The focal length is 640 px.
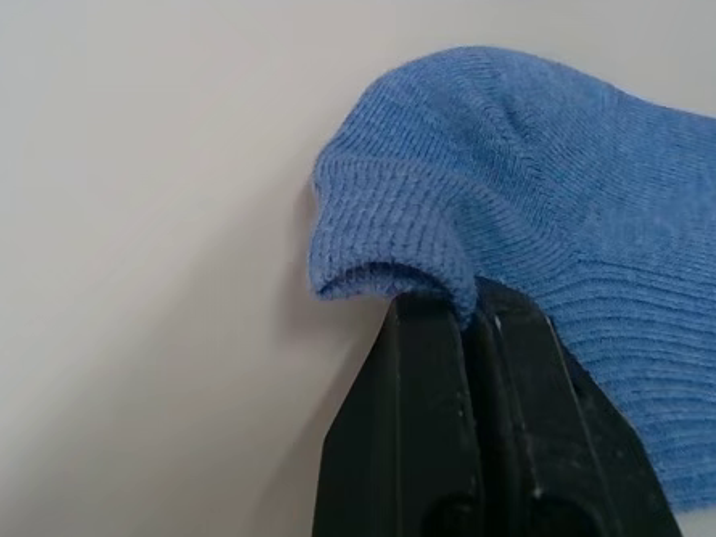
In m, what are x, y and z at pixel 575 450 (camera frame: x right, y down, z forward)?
(0.021, 0.017, 0.060)

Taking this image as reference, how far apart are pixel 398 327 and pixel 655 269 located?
0.055 m

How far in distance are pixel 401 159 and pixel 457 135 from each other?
0.013 metres

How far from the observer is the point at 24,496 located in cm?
9.0

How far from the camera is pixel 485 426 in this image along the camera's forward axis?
0.067 m

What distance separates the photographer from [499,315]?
7.7 cm

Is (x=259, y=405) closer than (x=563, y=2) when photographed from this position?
Yes

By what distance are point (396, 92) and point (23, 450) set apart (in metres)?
0.081

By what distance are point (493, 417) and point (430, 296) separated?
0.78 inches

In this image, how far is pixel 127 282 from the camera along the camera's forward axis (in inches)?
4.21

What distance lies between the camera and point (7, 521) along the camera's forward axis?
8.9 centimetres

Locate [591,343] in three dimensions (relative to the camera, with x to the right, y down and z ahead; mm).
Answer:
(36, 11, 96)

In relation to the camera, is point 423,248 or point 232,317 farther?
point 232,317

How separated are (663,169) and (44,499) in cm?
11.6

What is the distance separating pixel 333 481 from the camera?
0.062 meters

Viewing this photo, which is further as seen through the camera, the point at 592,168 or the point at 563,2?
the point at 563,2

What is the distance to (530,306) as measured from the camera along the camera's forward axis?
3.12 inches

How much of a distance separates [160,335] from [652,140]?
0.097 metres

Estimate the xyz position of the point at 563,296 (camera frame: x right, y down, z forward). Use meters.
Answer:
(0.033, 0.004, 0.100)

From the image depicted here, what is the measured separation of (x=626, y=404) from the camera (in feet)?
0.303

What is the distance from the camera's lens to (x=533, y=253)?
4.05 inches

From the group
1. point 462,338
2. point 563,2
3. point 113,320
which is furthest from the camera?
point 563,2

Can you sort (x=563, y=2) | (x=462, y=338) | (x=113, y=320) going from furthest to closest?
1. (x=563, y=2)
2. (x=113, y=320)
3. (x=462, y=338)
